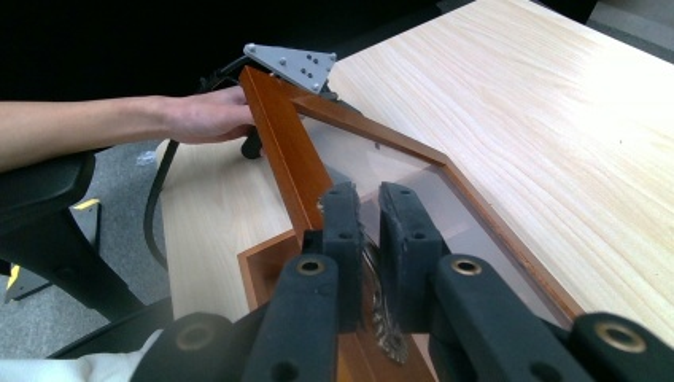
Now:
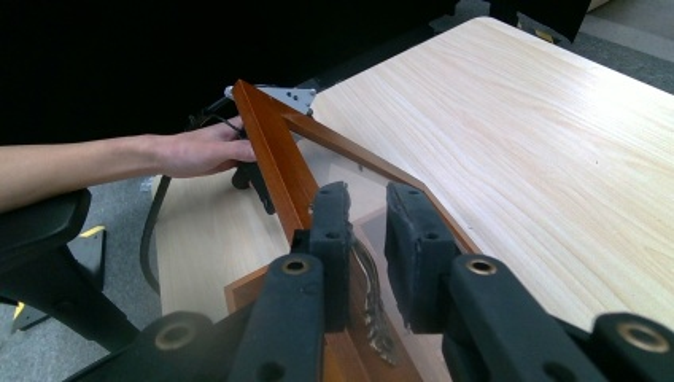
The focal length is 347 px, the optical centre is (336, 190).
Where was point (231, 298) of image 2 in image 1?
[245, 267]
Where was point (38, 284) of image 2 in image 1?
[40, 248]
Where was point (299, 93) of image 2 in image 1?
[319, 56]
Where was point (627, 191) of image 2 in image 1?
[651, 172]
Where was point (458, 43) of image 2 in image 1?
[477, 18]
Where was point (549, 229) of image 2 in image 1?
[570, 207]
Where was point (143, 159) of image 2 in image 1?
[152, 121]
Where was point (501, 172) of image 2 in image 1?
[521, 149]
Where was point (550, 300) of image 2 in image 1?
[572, 276]
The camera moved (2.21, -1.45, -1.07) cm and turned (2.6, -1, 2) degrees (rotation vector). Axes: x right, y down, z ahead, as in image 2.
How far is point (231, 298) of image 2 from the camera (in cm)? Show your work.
In image 1: (245, 267)
Lens distortion: small
With the camera's turn undone = (245, 267) rotated by (-2.6, 1, -2) degrees = (253, 286)
Parallax in x = 253 - 231 = 22 px
Pixels from centre = 253 - 336 = -83 px
Depth = (focal length * move right - pixels from centre * move ahead) / parallax = (347 * 2.21 - (-83) * (-1.07)) / 22 = (766.87 - 88.81) / 22 = 678.06 / 22 = 30.8 cm
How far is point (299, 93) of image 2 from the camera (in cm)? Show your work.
In image 1: (319, 56)
Lens distortion: small
With the camera's turn undone = (319, 56) rotated by (-2.6, 1, -2) degrees = (321, 74)
Parallax in x = 321 - 299 = 22 px
Pixels from centre = 321 - 336 = -15 px
Depth = (focal length * move right - pixels from centre * move ahead) / parallax = (347 * 2.21 - (-15) * (-1.07)) / 22 = (766.87 - 16.05) / 22 = 750.82 / 22 = 34.1 cm
